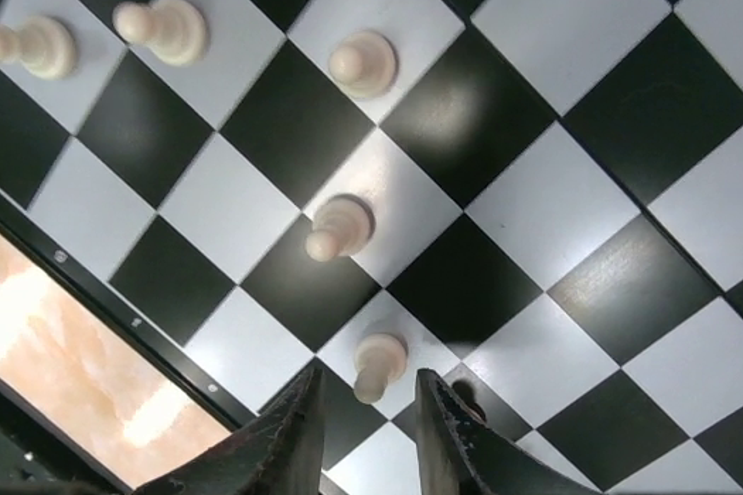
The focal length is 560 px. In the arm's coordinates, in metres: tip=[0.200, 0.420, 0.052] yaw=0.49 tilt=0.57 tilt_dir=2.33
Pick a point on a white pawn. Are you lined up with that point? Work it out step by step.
White pawn: at (169, 26)
Going straight down, the gripper lands at: (378, 364)
Gap right in the image ~ -0.050 m
Gap up in the image ~ 0.088 m
Image right, in the arm's axes = (cos(yaw), sin(yaw)) = (cos(0.49), sin(0.49)) = (0.882, 0.471)
Image up, in the arm's axes = (-sin(yaw), cos(yaw)) = (-0.471, 0.882)
Move = gap right * image right + gap up * image up = -0.050 * (0.882, 0.471) + 0.088 * (-0.471, 0.882) = (-0.086, 0.054) m
Goal = tip + move = (0.200, 0.420) + (-0.086, 0.054) = (0.114, 0.474) m
Distance to move = sqrt((-0.086)**2 + 0.054**2) = 0.102 m
Lined up (within 0.02 m)? 0.102 >= 0.02, so no
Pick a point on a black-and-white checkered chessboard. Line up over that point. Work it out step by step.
Black-and-white checkered chessboard: at (593, 166)
Going straight down, the gripper lands at: (378, 364)
Gap right in the image ~ 0.053 m
Gap up in the image ~ 0.057 m
Image right, in the arm's axes = (cos(yaw), sin(yaw)) = (cos(0.49), sin(0.49)) = (0.882, 0.471)
Image up, in the arm's axes = (-sin(yaw), cos(yaw)) = (-0.471, 0.882)
Move = gap right * image right + gap up * image up = 0.053 * (0.882, 0.471) + 0.057 * (-0.471, 0.882) = (0.020, 0.075) m
Goal = tip + move = (0.200, 0.420) + (0.020, 0.075) = (0.220, 0.495) m
Distance to move = sqrt(0.020**2 + 0.075**2) = 0.078 m
Lined up already (within 0.02 m)? 0.078 >= 0.02, so no
